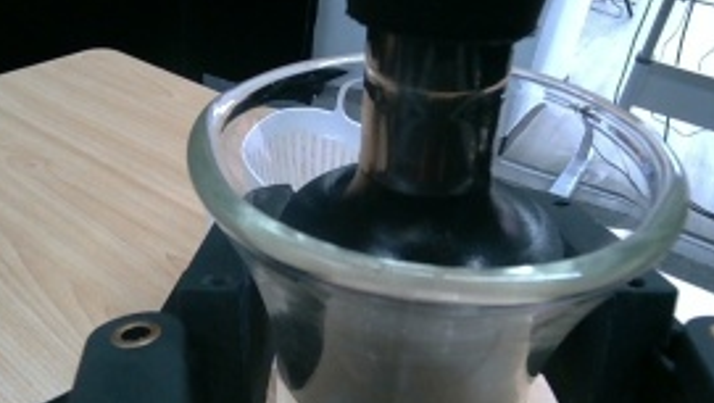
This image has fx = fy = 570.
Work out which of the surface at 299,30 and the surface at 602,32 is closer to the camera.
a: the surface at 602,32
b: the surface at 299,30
b

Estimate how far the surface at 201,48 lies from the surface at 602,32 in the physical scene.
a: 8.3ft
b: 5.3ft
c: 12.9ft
a

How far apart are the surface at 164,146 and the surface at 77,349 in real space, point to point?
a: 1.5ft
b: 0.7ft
b

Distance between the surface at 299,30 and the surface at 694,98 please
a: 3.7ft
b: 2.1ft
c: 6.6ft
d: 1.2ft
a

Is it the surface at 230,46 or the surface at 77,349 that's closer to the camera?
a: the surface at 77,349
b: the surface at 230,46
a

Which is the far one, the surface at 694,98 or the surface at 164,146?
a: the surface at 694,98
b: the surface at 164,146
a

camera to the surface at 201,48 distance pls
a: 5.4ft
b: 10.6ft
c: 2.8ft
a

